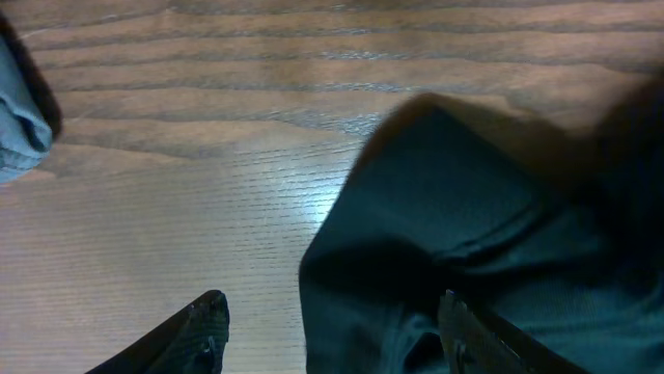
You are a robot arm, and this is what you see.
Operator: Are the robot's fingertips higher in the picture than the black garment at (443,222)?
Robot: No.
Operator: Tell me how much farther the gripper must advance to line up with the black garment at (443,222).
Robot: The black garment at (443,222): 3.2 inches.
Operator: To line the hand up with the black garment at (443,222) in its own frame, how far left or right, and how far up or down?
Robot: It's 2.3 inches right and 0.9 inches down.
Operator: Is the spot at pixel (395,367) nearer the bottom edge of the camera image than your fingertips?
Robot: Yes.
